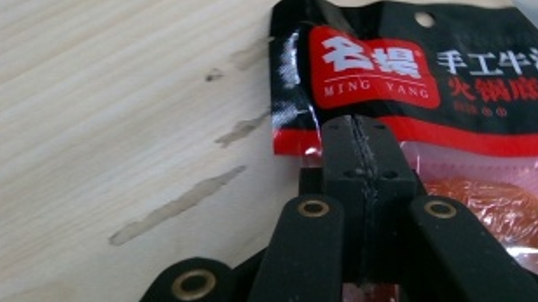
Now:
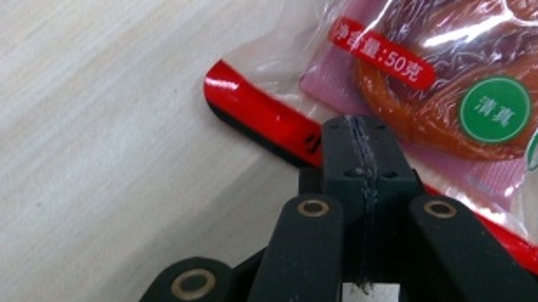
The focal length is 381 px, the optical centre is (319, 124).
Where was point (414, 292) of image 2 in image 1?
on the gripper
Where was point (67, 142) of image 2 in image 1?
out of view
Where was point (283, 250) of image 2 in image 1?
on the gripper
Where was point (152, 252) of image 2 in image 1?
out of view
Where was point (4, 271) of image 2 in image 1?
out of view
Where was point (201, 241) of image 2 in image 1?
out of view
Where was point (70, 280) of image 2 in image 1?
out of view
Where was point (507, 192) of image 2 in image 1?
out of view
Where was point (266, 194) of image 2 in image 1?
out of view
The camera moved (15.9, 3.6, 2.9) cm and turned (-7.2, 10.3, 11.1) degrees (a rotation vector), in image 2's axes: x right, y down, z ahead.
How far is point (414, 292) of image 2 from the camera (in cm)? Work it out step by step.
Same point in image 1: it moves with the camera, so can't triangulate
Estimated depth ≈ 7.0 cm
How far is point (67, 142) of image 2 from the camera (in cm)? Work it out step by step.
Same point in image 1: out of view, so can't triangulate
Estimated depth ≈ 10.8 cm
